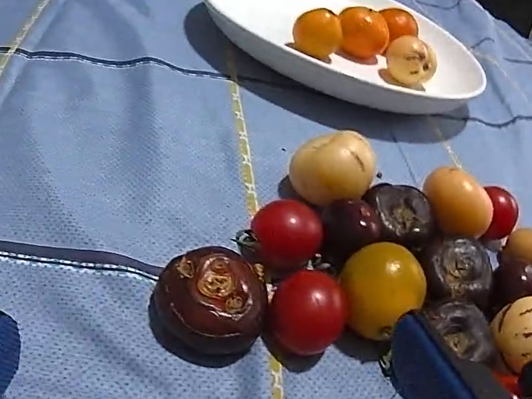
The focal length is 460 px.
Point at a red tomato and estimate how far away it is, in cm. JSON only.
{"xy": [309, 312], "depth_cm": 15.3}
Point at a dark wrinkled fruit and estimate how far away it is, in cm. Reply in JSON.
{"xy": [211, 298], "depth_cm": 15.5}
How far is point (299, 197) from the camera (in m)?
0.230
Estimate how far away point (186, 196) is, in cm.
21.7
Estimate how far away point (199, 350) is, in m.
0.152
